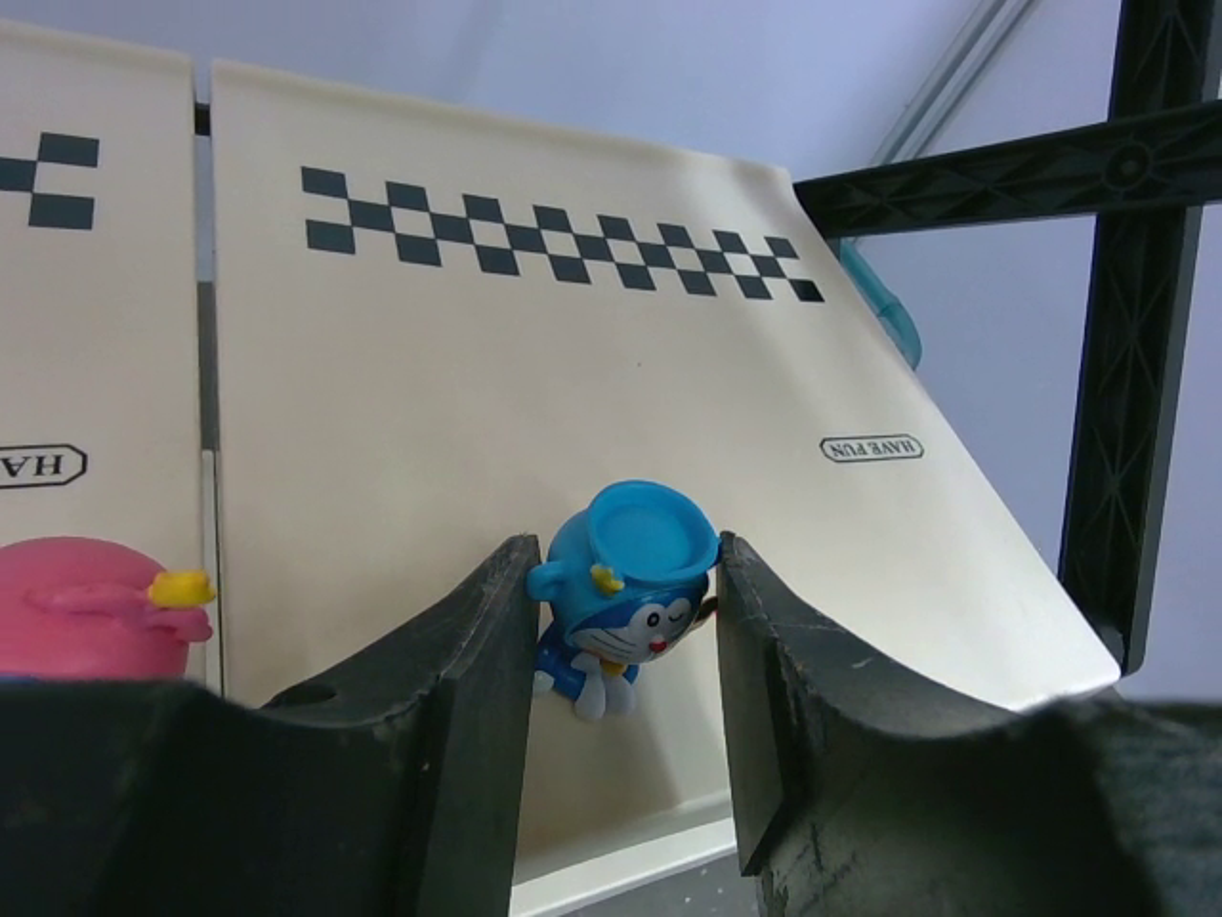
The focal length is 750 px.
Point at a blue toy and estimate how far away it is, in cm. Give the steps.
Location: (621, 577)
Endpoints: (551, 547), (672, 643)
Span in the image = sqrt((672 - 551)**2 + (643 - 547)**2) = 154 px
Real span ~ 2.6 cm
Distance from the camera = focal length * real span / span in the image = 750 * 2.6 / 154 = 12.7 cm
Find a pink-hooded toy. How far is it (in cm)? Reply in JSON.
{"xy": [90, 610], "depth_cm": 8.6}
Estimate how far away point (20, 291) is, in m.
0.160
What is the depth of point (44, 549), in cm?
9.1
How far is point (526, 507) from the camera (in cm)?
17.5
